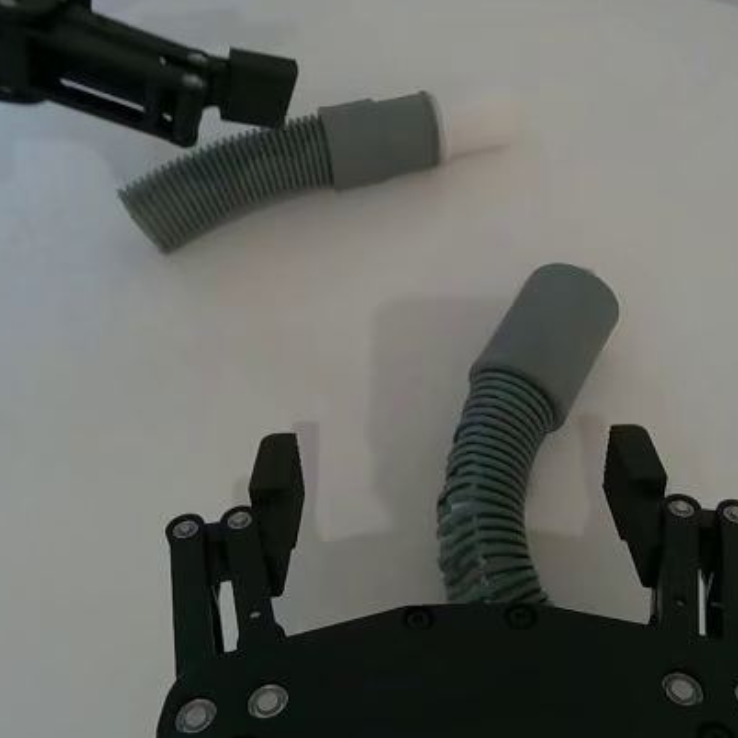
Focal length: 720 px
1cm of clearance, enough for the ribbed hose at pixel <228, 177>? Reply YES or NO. NO
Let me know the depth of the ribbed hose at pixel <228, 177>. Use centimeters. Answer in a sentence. The distance from the camera to the ribbed hose at pixel <228, 177> is 24.1cm.
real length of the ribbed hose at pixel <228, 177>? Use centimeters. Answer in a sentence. The true length of the ribbed hose at pixel <228, 177>, not its pixel size, is 6.8cm.
